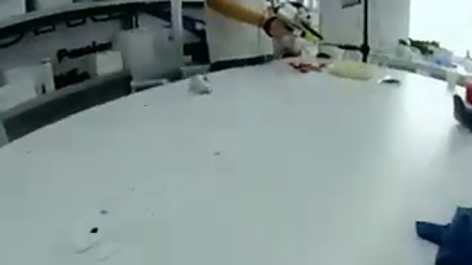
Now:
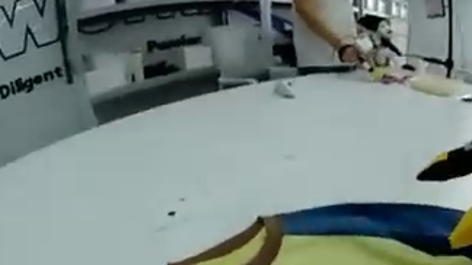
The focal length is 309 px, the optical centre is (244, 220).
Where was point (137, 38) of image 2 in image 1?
[48, 48]
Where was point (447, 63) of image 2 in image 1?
[363, 48]
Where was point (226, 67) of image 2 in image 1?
[137, 71]
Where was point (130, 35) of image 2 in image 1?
[40, 45]
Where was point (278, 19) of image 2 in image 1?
[190, 19]
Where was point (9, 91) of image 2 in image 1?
out of view
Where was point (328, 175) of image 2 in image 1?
[255, 168]
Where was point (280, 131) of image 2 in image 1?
[198, 128]
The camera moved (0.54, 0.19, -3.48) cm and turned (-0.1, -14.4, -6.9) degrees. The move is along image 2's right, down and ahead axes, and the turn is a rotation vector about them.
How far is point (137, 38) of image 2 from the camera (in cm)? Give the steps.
In image 1: (48, 48)
Lens distortion: too large to triangulate
Estimated depth ≈ 215.0 cm
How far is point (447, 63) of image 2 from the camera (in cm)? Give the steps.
In image 1: (363, 48)
Lens distortion: too large to triangulate
Estimated depth ≈ 159.5 cm
